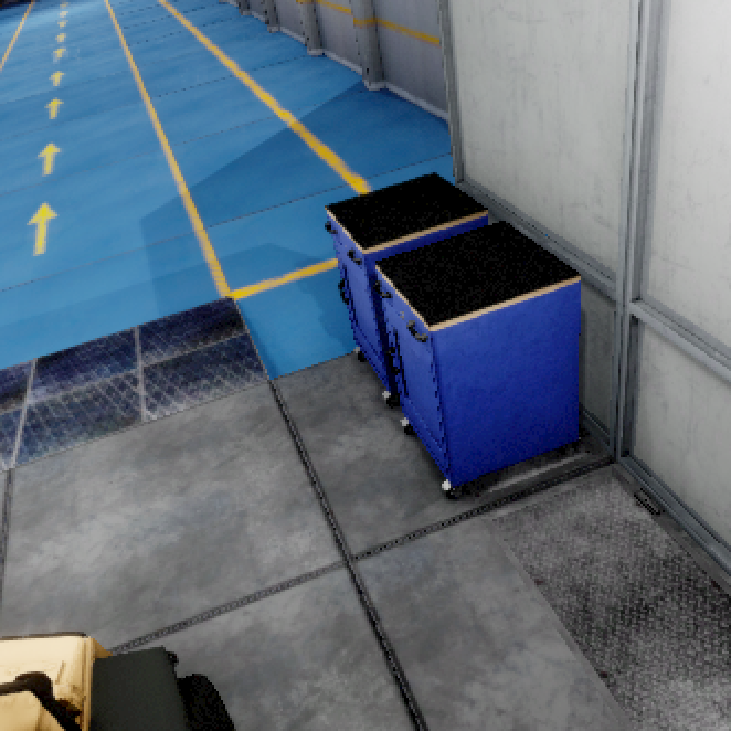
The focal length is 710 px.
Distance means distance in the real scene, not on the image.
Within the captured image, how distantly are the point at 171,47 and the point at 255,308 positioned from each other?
16075 millimetres

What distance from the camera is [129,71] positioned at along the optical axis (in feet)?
60.2

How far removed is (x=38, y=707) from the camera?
1534 millimetres

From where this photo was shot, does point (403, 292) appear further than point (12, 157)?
No

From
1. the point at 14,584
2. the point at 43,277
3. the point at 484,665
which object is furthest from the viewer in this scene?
the point at 43,277

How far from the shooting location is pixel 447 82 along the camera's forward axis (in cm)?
474

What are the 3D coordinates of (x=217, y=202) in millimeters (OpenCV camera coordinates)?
(-1950, -2113, 9506)

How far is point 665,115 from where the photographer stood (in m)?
2.94

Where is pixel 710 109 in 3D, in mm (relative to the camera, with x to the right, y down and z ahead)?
(1268, -930, 2702)

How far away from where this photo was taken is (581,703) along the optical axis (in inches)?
116

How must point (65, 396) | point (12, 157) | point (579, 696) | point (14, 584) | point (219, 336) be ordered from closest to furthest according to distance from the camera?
point (579, 696), point (14, 584), point (65, 396), point (219, 336), point (12, 157)

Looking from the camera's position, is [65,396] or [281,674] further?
[65,396]

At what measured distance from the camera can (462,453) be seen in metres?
3.85

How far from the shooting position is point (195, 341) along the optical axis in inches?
252

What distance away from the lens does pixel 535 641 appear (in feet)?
10.6

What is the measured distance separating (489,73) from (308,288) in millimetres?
3198

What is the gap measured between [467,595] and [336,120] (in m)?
9.52

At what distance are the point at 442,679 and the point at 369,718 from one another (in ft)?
1.24

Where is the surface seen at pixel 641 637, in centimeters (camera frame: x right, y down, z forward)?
(127, 125, 316)

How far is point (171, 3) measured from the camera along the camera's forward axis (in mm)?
28435

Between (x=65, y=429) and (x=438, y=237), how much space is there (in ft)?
10.7

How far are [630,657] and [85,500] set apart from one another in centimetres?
348

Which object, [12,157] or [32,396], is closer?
[32,396]
